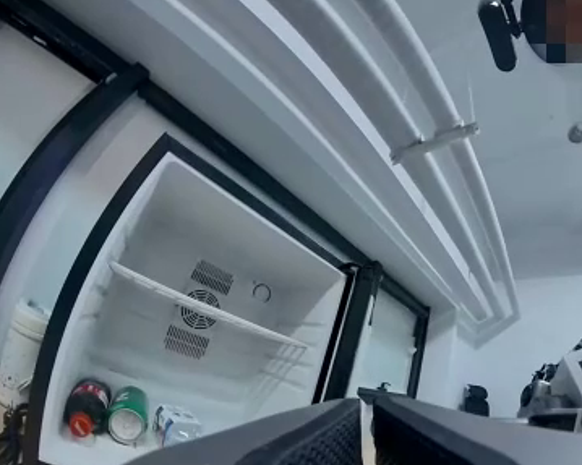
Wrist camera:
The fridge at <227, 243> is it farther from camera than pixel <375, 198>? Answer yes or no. no
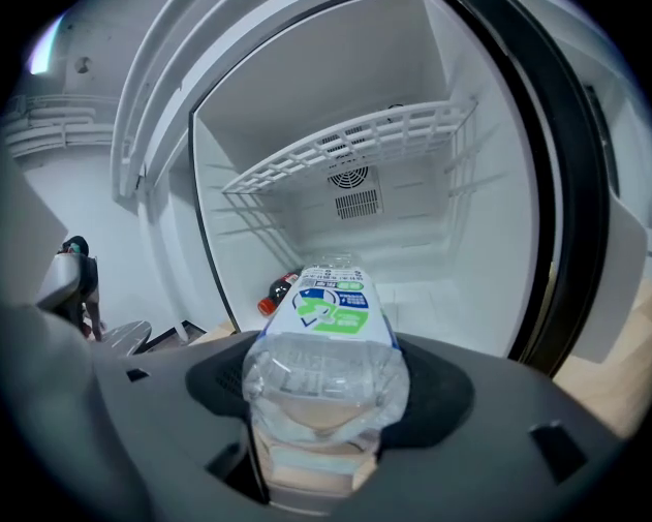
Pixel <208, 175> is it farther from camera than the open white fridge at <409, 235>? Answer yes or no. no
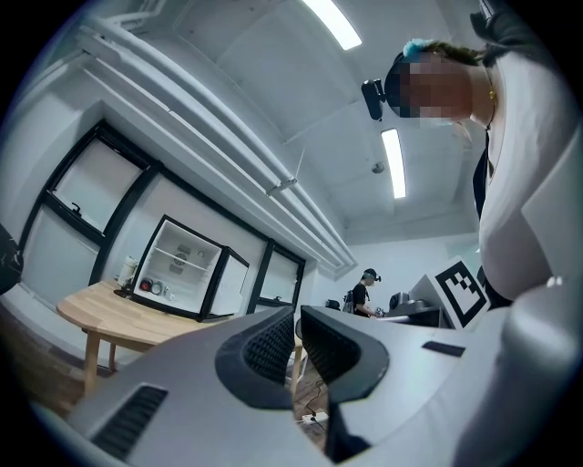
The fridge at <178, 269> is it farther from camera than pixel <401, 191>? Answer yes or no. no
